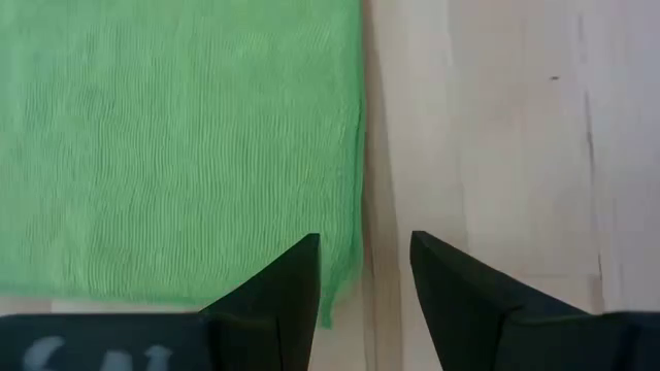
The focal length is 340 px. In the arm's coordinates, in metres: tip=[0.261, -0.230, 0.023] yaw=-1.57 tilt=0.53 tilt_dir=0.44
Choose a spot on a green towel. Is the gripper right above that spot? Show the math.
Green towel: pixel (182, 114)
Where the gripper would land: (375, 244)
Error right in the picture ~ -0.095 m
Error up in the picture ~ 0.063 m
Picture right, in the arm's axes = (cos(yaw), sin(yaw)) = (cos(-1.57), sin(-1.57)) = (0.001, -1.000)
Picture up, in the arm's axes = (-sin(yaw), cos(yaw)) = (1.000, 0.001)
Move = error right * picture right + error up * picture up = -0.095 * (0.001, -1.000) + 0.063 * (1.000, 0.001) = (0.063, 0.095) m
Target = tip + move = (0.261, -0.230) + (0.063, 0.095) = (0.324, -0.135) m
Length of the move = sqrt(0.063**2 + 0.095**2) = 0.114 m
Lined up (within 0.02 m)? 0.114 >= 0.02, so no
